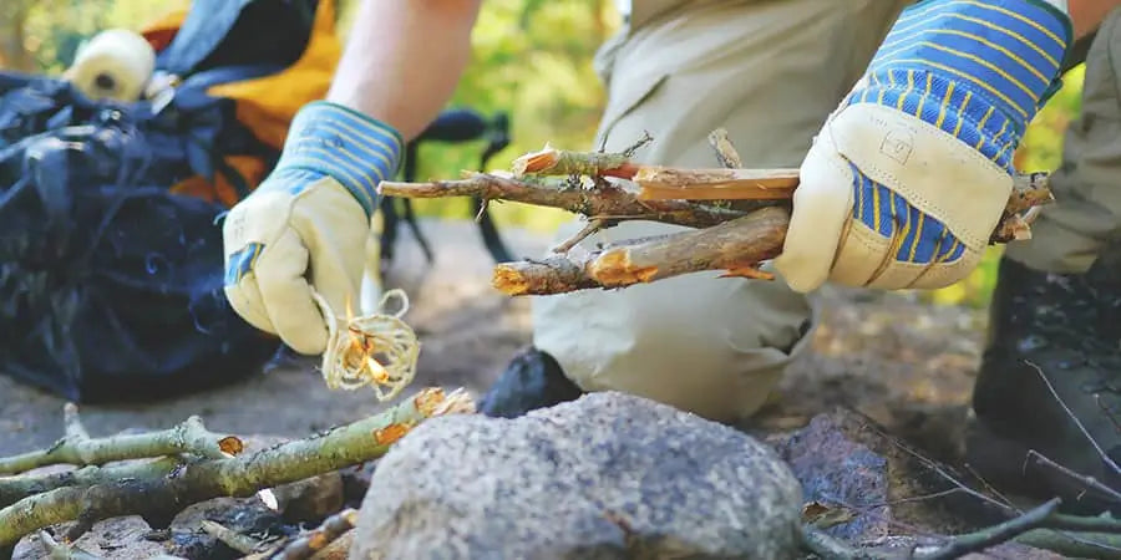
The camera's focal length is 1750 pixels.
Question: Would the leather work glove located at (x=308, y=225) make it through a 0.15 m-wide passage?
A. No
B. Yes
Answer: B

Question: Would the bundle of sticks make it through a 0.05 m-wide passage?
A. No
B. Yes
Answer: A

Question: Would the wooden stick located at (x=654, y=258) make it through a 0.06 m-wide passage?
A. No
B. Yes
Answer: B

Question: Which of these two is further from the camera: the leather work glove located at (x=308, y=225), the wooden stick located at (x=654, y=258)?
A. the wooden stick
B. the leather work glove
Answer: B

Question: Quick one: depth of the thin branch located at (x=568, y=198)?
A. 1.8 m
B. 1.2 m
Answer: B

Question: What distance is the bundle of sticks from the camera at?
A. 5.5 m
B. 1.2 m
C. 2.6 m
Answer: B

